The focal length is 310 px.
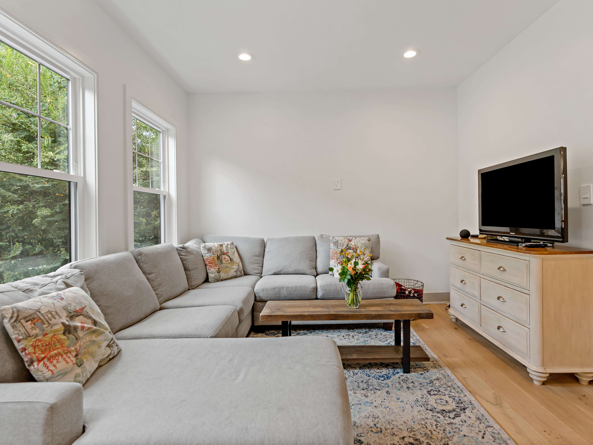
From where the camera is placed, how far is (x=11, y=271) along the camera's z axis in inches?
66.1

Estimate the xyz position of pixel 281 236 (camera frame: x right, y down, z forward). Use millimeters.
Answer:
(-174, 170, 3770)

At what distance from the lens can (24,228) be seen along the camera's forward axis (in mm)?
1754

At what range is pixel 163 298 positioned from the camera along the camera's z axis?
2346mm

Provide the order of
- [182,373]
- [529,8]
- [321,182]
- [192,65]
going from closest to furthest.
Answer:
[182,373]
[529,8]
[192,65]
[321,182]

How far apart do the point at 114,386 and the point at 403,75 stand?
358 cm

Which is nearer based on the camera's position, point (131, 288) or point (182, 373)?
point (182, 373)

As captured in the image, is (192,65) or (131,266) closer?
(131,266)

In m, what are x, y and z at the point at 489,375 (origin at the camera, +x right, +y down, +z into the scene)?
(1.30, 1.03, 2.01)

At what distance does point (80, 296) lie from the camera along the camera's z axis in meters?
1.41

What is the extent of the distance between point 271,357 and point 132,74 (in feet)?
8.44

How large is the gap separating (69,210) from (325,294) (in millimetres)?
2074

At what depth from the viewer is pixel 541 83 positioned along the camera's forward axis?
230 centimetres

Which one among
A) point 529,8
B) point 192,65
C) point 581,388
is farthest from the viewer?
point 192,65

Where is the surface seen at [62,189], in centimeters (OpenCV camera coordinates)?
(-149, -21, 201)

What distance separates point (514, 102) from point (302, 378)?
2.88 m

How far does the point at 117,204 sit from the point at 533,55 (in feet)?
11.4

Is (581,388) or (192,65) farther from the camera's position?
(192,65)

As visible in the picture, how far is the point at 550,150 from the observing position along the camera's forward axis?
1.99 m

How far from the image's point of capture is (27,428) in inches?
34.9

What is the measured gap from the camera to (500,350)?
2369 millimetres

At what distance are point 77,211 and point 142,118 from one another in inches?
50.3

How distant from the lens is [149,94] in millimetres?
2908
